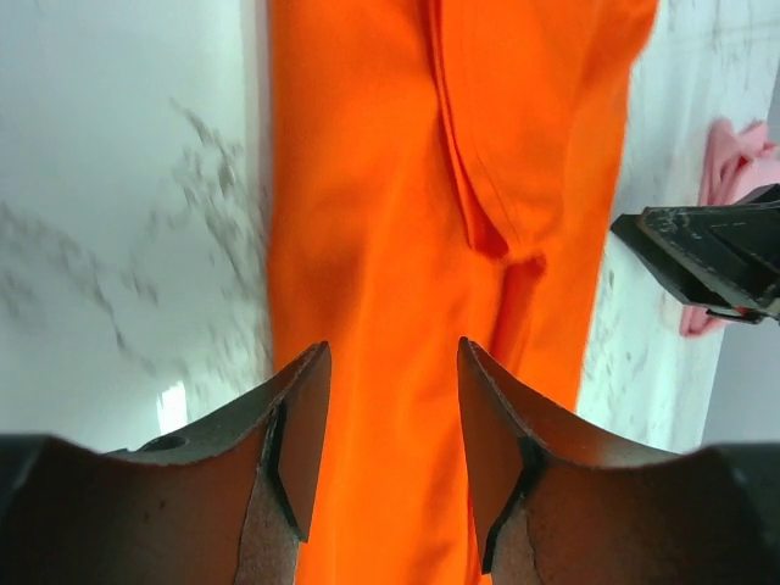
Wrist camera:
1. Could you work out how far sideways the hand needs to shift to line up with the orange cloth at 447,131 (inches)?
Right by 0.8 inches.
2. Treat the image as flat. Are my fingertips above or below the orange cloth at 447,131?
Below.
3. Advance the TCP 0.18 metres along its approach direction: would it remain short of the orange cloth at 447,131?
No.
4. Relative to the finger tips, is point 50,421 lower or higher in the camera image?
Lower.
